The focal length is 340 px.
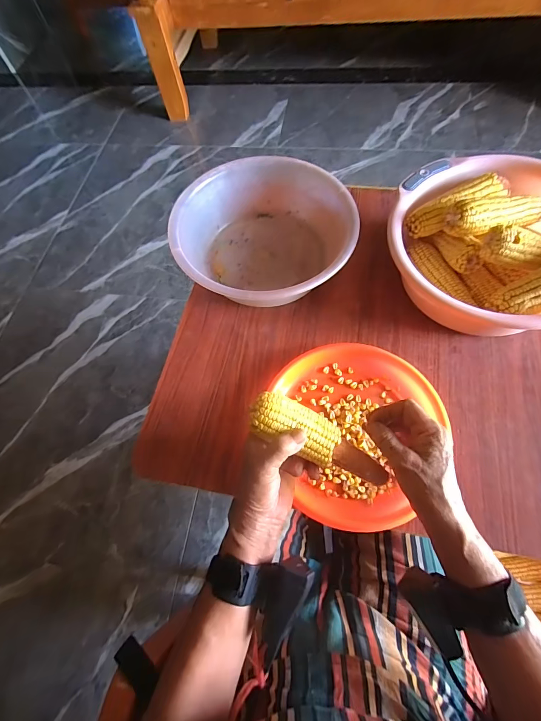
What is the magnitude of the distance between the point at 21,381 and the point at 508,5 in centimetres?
209.8

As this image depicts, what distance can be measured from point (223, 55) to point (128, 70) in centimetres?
51.6

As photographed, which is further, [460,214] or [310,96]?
[310,96]

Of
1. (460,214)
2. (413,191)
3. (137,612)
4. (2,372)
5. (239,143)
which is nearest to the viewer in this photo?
(460,214)

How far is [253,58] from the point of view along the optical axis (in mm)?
1741

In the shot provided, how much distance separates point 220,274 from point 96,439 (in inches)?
26.64

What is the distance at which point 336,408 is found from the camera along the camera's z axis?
0.474 metres

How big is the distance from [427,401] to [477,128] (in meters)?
1.628

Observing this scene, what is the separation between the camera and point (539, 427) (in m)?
0.449

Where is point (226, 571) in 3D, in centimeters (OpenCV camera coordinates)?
(-4.2, 20.3, 32.8)

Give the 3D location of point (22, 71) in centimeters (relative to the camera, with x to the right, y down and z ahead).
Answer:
(-132.6, -154.7, 182.0)

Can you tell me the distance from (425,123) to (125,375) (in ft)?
5.329

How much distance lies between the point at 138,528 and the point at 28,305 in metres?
0.812

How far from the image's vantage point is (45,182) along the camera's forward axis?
142.4cm

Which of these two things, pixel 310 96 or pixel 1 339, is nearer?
pixel 1 339

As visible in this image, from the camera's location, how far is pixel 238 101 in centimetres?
156.3

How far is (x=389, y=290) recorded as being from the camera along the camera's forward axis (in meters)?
0.562

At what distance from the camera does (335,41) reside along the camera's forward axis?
1.776 m

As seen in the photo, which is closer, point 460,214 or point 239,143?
point 460,214

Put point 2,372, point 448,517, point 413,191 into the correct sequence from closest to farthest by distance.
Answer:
point 448,517 → point 413,191 → point 2,372

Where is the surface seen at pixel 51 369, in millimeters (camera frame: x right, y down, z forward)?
(-680, 28, 1056)

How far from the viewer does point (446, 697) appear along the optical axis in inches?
14.30

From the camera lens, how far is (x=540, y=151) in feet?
4.602
